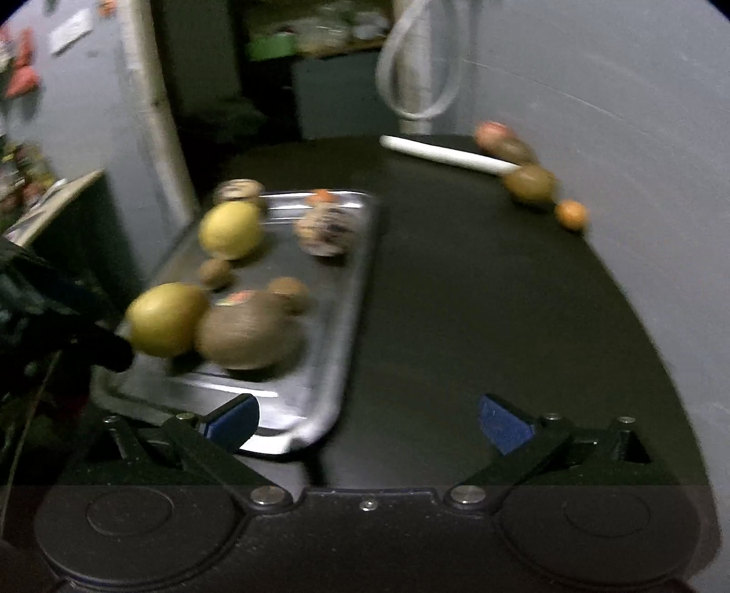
- far object the kiwi at (x=532, y=183) vs the metal tray at (x=320, y=401): The kiwi
- far object the point at (x=218, y=235) vs the white stick at (x=447, y=155): The white stick at (x=447, y=155)
- far object the small orange fruit at (x=570, y=214) vs the sticker at (x=240, y=297): The small orange fruit
- far object the dark table at (x=479, y=319) vs the pinkish fruit at (x=491, y=133): The pinkish fruit
- far object the point at (x=365, y=306) vs the point at (x=398, y=219): The point at (x=398, y=219)
